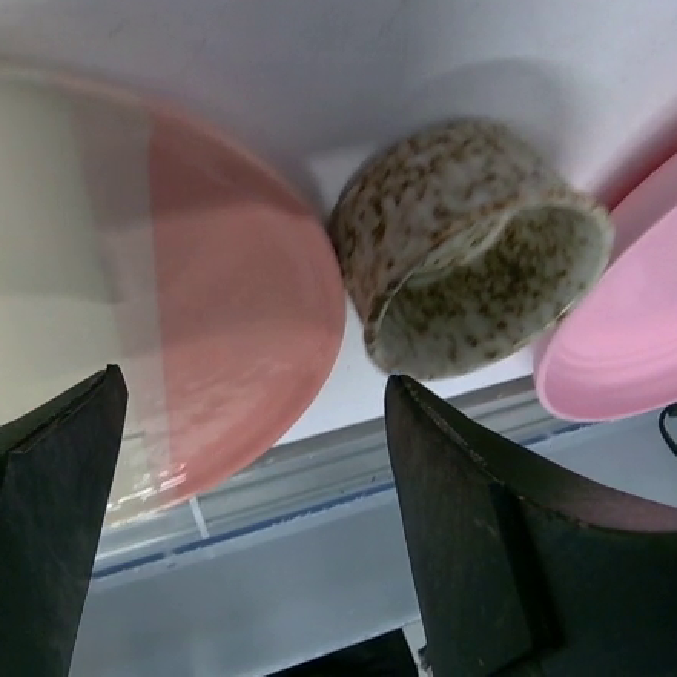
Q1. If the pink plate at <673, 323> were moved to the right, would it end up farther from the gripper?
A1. yes

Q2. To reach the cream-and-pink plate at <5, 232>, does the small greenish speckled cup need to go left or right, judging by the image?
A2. left

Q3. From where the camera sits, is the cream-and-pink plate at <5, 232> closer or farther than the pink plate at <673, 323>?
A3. closer

